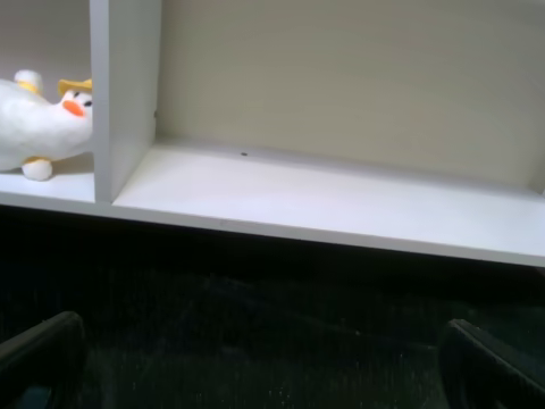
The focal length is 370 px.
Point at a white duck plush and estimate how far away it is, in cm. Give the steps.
Pixel: (18, 131)
Edges: (21, 71), (21, 167)
Size in pixels = 167 - 71 = 96 px
Real size ≈ 8.2 cm
Distance from the camera = focal length × real size / size in pixels = 370 × 8.2 / 96 = 31.6 cm
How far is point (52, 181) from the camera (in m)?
0.318
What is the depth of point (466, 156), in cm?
51.8
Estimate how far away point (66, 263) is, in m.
0.378
